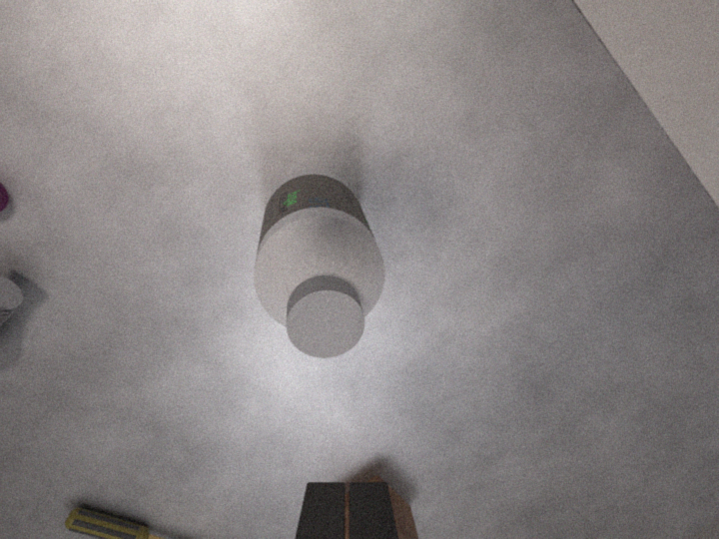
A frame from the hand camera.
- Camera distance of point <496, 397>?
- ~15.1 inches
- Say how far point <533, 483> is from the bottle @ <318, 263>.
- ~14.2 inches
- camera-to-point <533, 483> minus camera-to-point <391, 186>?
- ~5.3 inches
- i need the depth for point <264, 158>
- ~11.0 inches
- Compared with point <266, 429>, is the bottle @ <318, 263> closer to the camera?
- yes
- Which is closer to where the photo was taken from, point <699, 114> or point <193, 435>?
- point <193, 435>
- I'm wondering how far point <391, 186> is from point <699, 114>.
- ~53.6 inches
